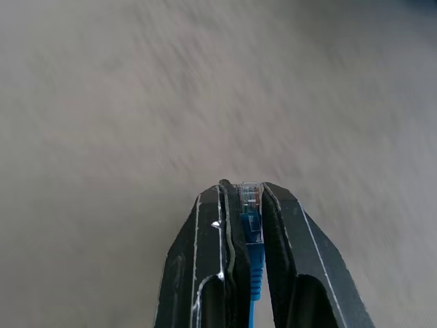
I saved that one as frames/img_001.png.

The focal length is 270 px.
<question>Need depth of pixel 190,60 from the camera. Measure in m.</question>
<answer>About 0.13 m.</answer>
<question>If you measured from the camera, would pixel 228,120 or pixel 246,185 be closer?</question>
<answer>It's pixel 246,185.</answer>
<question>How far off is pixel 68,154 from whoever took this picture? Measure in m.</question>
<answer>That's 0.12 m.</answer>
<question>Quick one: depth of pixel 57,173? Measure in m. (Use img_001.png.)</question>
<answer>About 0.12 m.</answer>
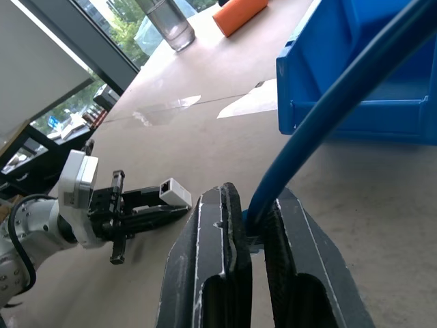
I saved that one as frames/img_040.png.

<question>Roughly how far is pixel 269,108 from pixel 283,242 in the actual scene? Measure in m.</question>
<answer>Around 0.27 m.</answer>
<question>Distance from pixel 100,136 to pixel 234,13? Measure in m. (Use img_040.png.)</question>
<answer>Straight line: 0.41 m.</answer>
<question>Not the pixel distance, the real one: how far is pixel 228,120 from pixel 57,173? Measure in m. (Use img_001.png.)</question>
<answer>They're about 0.08 m apart.</answer>
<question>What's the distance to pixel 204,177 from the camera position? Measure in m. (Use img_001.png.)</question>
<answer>Pixel 204,177 sits about 0.12 m away.</answer>
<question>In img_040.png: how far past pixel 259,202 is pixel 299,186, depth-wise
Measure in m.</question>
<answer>Close to 0.15 m.</answer>
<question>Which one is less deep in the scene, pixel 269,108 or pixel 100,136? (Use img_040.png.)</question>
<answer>That's pixel 269,108.</answer>
